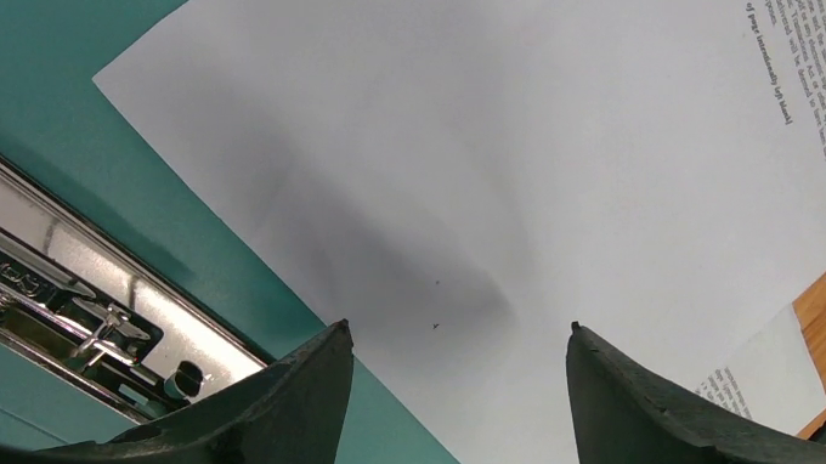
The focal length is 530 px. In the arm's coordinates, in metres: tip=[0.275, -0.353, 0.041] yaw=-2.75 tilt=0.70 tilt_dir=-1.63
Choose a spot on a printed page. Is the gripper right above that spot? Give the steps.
Printed page: pixel (513, 157)
Spot straight below the gripper: (435, 311)
Error right in the image ~ 0.025 m
Error up in the image ~ 0.049 m
Image right, in the arm's axes = (cos(yaw), sin(yaw)) = (cos(-2.75), sin(-2.75)) = (-0.924, -0.382)
Image up, in the arm's axes = (-sin(yaw), cos(yaw)) = (0.382, -0.924)
Move = error right * image right + error up * image up = 0.025 * (-0.924, -0.382) + 0.049 * (0.382, -0.924) = (-0.004, -0.055) m
New position = tip + move = (0.275, -0.353) + (-0.004, -0.055) = (0.271, -0.408) m
Distance to move = sqrt((-0.004)**2 + (-0.055)**2) = 0.055 m
Lined up (within 0.02 m)? 0.055 >= 0.02, so no
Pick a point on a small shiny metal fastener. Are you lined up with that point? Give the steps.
Small shiny metal fastener: pixel (44, 284)
Spot straight below the gripper: (435, 311)
Error right in the image ~ -0.101 m
Error up in the image ~ 0.019 m
Image right, in the arm's axes = (cos(yaw), sin(yaw)) = (cos(-2.75), sin(-2.75)) = (-0.924, -0.382)
Image up, in the arm's axes = (-sin(yaw), cos(yaw)) = (0.382, -0.924)
Move = error right * image right + error up * image up = -0.101 * (-0.924, -0.382) + 0.019 * (0.382, -0.924) = (0.101, 0.021) m
New position = tip + move = (0.275, -0.353) + (0.101, 0.021) = (0.376, -0.332) m
Distance to move = sqrt(0.101**2 + 0.021**2) = 0.103 m
Lined up (within 0.02 m)? 0.103 >= 0.02, so no
